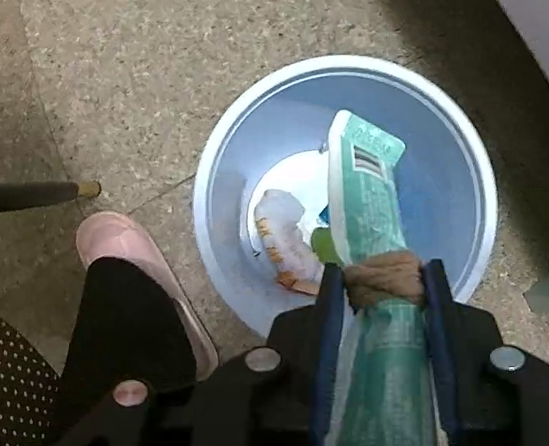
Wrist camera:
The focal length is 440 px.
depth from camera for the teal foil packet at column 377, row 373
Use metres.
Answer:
0.098 meters
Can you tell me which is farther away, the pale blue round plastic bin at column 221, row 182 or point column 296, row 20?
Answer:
point column 296, row 20
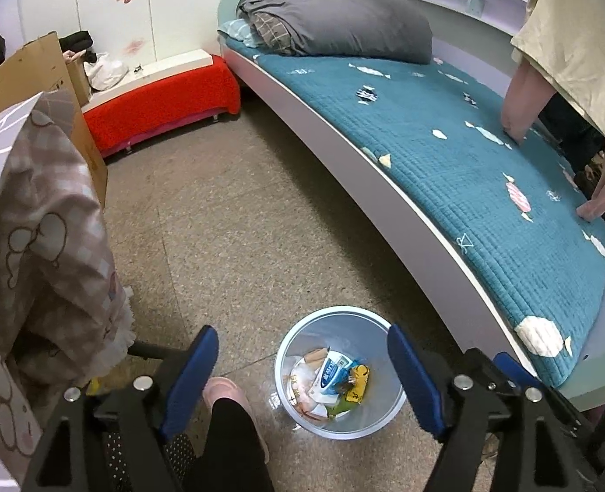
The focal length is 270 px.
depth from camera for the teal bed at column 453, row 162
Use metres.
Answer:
0.518 meters
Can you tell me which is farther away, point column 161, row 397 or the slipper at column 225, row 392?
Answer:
the slipper at column 225, row 392
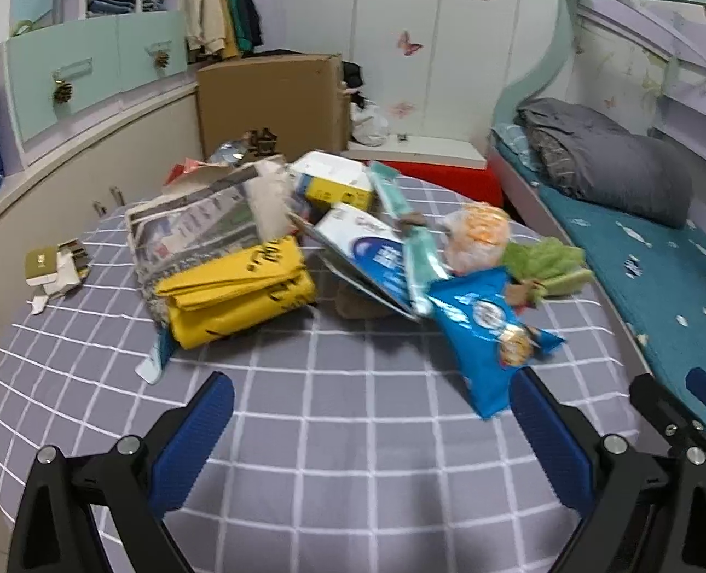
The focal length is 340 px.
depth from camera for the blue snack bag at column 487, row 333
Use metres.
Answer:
0.190 meters
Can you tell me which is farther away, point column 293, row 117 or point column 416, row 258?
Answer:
point column 293, row 117
